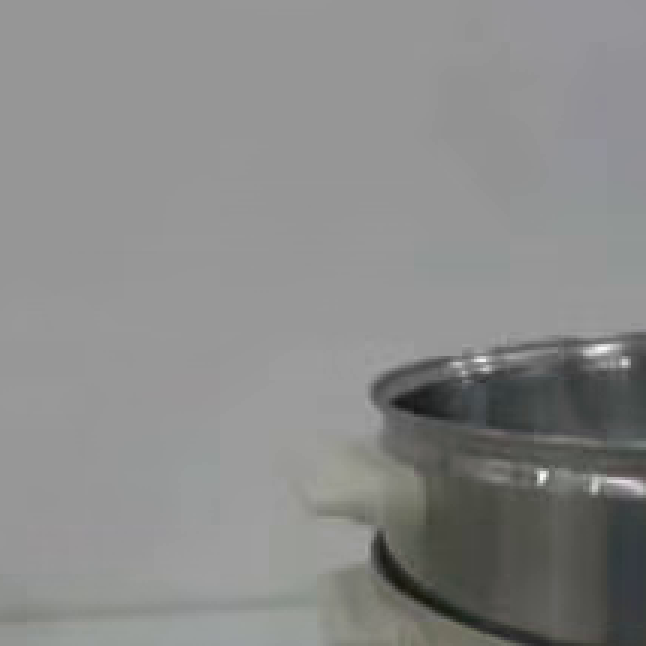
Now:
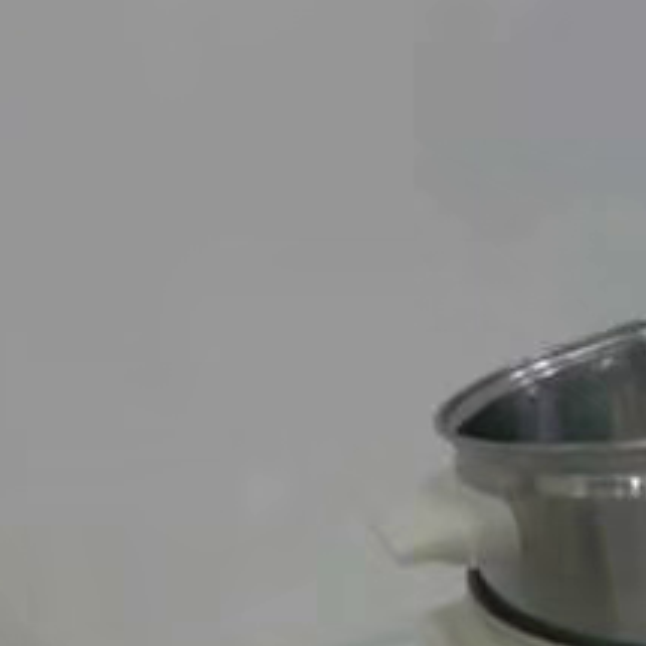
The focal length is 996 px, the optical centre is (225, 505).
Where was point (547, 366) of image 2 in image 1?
[485, 363]
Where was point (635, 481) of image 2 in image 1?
[542, 474]
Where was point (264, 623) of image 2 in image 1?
[176, 560]
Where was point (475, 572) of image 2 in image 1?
[380, 535]
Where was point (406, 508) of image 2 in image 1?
[330, 464]
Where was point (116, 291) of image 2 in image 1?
[94, 208]
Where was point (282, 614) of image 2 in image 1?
[195, 555]
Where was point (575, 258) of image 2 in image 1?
[540, 268]
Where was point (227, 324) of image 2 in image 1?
[197, 263]
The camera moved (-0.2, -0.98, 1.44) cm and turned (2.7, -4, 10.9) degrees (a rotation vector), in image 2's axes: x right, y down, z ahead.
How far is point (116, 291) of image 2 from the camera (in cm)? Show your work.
In image 1: (94, 208)
Lens distortion: small
With the camera's turn undone = (94, 208) rotated by (-2.7, 4, -10.9) degrees = (117, 283)
Parallax in y = 283 - 291 = -8 px, too small to triangulate
Estimated depth ≈ 74.7 cm
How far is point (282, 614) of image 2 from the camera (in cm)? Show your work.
In image 1: (195, 555)
Lens distortion: small
With the camera's turn undone = (195, 555) rotated by (-2.7, 4, -10.9) degrees = (279, 600)
Parallax in y = 600 - 614 = -14 px
Pixels from centre = 600 - 505 = 95 px
Depth = (focal length × move down - pixels from centre × move ahead) / parallax = (996 × (-0.98) - 95 × 1.44) / (-14) = (-976.08 - 136.8) / (-14) = -1112.88 / (-14) = 79.5 cm
